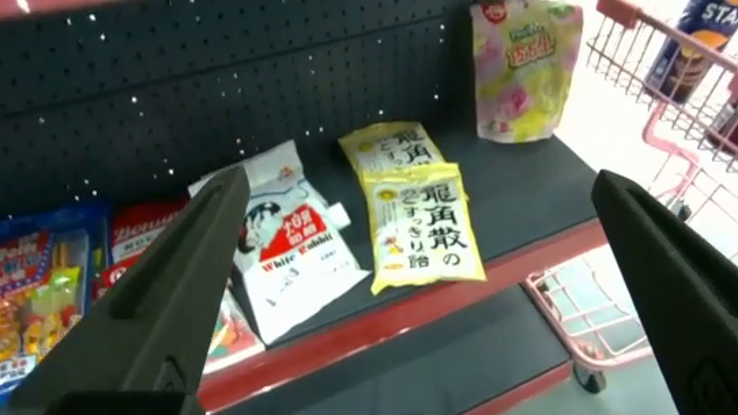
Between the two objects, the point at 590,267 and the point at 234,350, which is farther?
the point at 590,267

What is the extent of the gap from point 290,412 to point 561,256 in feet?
1.796

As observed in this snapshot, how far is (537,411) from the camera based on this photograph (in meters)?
0.910

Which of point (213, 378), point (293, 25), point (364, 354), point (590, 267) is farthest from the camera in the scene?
point (590, 267)

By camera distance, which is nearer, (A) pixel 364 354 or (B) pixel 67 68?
(B) pixel 67 68

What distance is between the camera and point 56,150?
21.62 inches

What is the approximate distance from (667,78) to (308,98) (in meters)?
0.486

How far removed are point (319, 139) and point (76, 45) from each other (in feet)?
1.031

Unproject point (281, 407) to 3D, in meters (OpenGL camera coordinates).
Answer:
(-0.157, -0.362, -0.817)

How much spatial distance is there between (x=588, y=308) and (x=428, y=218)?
693 millimetres

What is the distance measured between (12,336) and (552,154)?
2.299ft

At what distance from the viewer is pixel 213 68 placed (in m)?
0.558

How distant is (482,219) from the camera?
0.588 meters

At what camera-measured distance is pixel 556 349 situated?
86.1cm

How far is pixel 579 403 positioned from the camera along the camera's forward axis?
3.011 feet

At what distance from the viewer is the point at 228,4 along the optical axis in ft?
1.695

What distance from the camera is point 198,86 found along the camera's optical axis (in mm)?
564

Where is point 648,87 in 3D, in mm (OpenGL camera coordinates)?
(380, 163, -583)

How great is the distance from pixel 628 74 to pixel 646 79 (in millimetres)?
44

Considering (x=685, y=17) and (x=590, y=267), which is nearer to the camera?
(x=685, y=17)

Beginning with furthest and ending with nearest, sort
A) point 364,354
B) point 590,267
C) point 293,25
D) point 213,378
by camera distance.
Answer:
point 590,267
point 364,354
point 293,25
point 213,378

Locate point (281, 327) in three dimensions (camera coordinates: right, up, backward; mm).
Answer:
(-94, -130, -490)

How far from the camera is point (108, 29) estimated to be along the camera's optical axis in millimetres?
489
